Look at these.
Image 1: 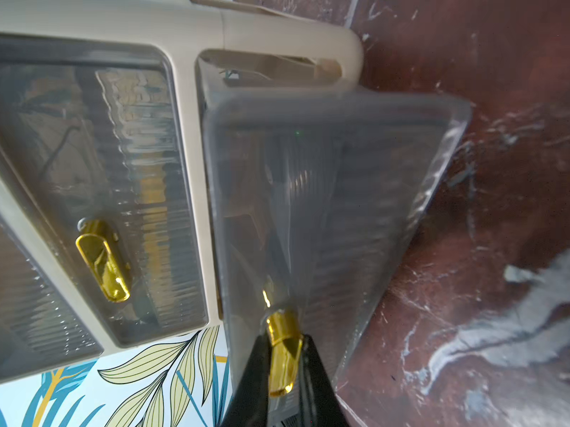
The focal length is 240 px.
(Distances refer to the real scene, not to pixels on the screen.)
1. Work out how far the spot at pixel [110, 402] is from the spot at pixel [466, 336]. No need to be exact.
863 millimetres
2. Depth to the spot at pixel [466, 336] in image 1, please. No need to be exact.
106 millimetres
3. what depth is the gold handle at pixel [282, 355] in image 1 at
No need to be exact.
86 millimetres
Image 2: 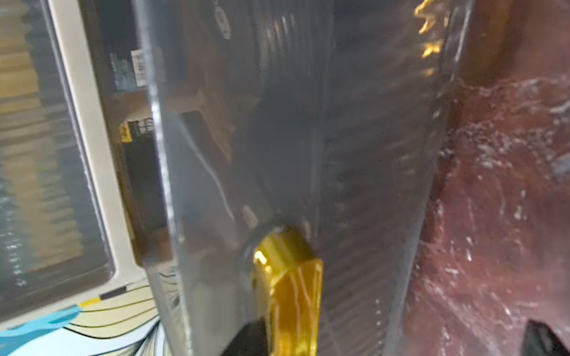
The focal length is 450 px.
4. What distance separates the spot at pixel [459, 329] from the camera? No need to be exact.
143 millimetres
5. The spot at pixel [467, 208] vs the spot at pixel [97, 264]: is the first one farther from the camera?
nope
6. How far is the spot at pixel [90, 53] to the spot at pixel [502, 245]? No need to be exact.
153 millimetres
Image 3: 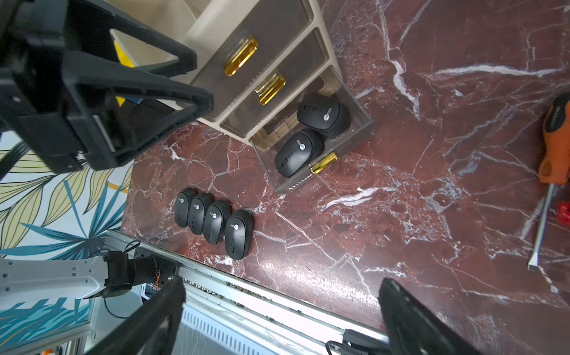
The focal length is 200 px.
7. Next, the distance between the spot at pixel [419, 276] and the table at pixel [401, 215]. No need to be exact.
83 millimetres
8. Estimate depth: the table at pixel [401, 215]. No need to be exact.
312 millimetres
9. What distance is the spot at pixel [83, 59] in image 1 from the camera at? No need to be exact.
80 millimetres
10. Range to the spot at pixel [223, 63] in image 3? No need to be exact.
242 millimetres
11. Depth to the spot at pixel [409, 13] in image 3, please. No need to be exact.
351 millimetres
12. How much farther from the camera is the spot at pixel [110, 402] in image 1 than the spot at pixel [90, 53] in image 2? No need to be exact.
456 millimetres
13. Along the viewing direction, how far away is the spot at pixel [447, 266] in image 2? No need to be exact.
139 millimetres
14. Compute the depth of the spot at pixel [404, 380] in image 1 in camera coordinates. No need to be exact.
137 millimetres
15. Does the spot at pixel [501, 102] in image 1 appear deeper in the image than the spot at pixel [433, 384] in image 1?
nope
